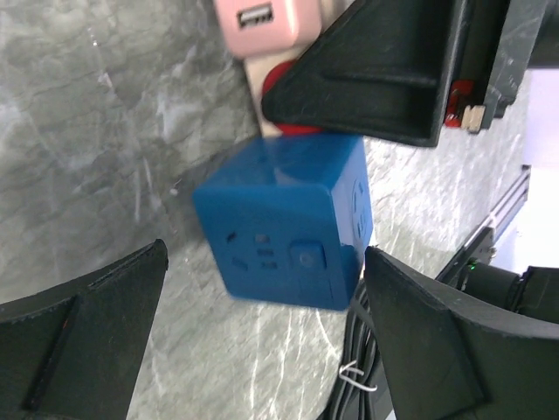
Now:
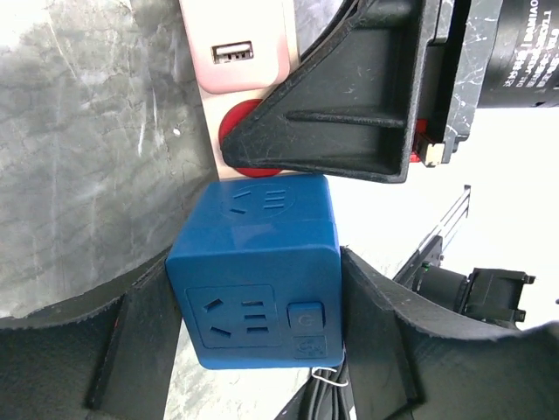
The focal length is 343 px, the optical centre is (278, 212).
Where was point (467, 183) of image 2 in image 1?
[526, 162]
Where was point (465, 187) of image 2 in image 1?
[524, 168]
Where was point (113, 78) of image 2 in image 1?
[102, 156]
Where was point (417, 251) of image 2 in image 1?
[463, 247]
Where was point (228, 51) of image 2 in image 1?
moved
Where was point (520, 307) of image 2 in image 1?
out of view
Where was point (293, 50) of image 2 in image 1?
moved
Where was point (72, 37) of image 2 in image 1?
[55, 129]
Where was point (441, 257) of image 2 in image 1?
[492, 250]
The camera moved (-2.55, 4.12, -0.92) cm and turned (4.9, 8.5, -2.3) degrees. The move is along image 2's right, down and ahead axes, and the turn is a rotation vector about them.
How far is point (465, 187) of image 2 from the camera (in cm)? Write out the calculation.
In image 1: (524, 168)
Lens distortion: small
With the camera's turn undone = (524, 168) rotated by (-4.9, -8.5, 2.3) degrees = (454, 208)
Parallax in y = 208 − 187 = 21 px
Pixels from centre = 208 − 212 = -4 px
Depth = (focal length × move down − pixels from centre × move ahead) ÷ parallax = (343 × 4.12 − (-4) × (-0.92)) ÷ 21 = (1413.16 − 3.68) ÷ 21 = 1409.48 ÷ 21 = 67.1 cm
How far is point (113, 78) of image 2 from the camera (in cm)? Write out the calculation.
In image 1: (102, 156)
Lens distortion: small
With the camera's turn undone = (102, 156) rotated by (-4.9, -8.5, 2.3) degrees = (37, 173)
Parallax in y = 173 − 78 = 95 px
Pixels from centre = 173 − 212 = -39 px
Depth = (focal length × move down − pixels from centre × move ahead) ÷ parallax = (343 × 4.12 − (-39) × (-0.92)) ÷ 95 = (1413.16 − 35.88) ÷ 95 = 1377.28 ÷ 95 = 14.5 cm
